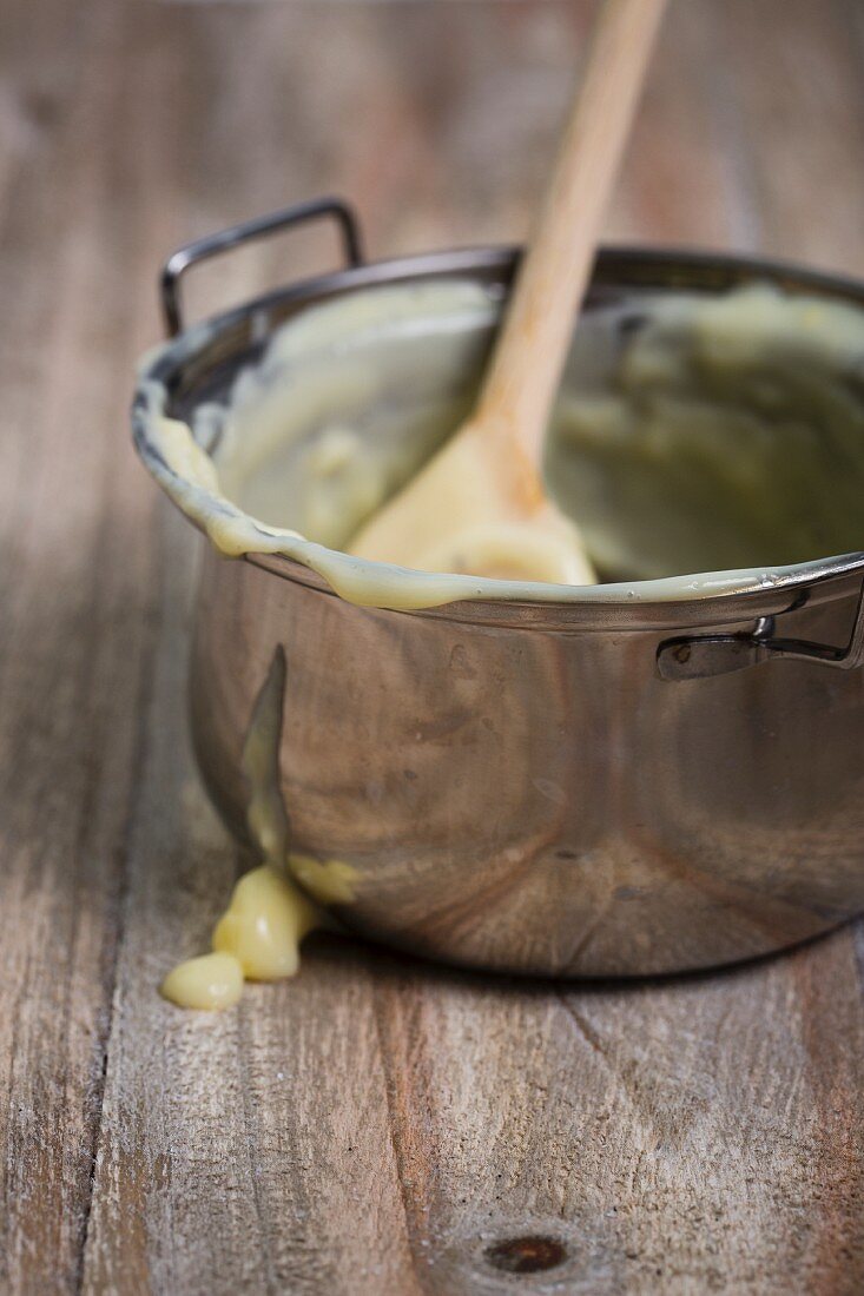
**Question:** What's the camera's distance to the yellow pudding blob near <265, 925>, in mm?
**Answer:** 588 mm

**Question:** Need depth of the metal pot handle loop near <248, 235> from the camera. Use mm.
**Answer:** 654 mm

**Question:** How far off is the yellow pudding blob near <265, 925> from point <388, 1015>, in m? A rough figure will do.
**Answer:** 0.04 m

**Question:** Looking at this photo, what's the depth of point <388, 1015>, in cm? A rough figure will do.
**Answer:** 58 cm

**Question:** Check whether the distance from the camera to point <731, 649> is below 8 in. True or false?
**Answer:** false

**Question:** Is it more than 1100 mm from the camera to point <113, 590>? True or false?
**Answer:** false

